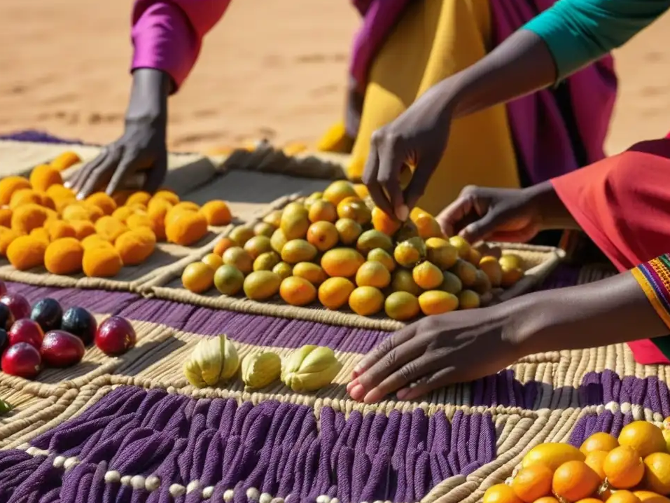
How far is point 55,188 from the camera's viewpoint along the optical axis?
3047mm

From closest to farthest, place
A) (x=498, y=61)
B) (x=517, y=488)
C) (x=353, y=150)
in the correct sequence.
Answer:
(x=517, y=488)
(x=498, y=61)
(x=353, y=150)

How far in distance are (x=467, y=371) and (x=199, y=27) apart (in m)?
1.96

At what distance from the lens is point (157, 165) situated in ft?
10.1

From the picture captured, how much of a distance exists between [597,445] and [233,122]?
5.07 m

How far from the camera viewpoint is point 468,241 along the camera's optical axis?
2.47m

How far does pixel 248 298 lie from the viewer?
7.96 ft

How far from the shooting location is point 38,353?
1991 mm

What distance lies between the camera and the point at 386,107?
3036mm

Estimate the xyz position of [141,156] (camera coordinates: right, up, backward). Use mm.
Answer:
(-637, 312, -3020)

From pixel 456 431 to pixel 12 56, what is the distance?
7.86 m

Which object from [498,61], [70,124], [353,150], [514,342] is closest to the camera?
[514,342]

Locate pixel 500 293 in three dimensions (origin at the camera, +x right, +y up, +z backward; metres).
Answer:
(0.43, -0.11, -2.40)

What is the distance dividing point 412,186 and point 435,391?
1.60ft

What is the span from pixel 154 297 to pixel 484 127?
1.16 m

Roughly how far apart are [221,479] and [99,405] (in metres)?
0.36

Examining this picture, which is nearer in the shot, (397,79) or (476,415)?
(476,415)

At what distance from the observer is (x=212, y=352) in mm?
1923

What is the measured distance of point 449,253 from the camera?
7.55 feet

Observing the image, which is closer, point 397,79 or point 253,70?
point 397,79

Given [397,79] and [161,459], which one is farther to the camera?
[397,79]

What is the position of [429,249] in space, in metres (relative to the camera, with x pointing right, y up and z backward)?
(0.24, 0.01, -2.32)

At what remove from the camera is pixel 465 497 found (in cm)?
155
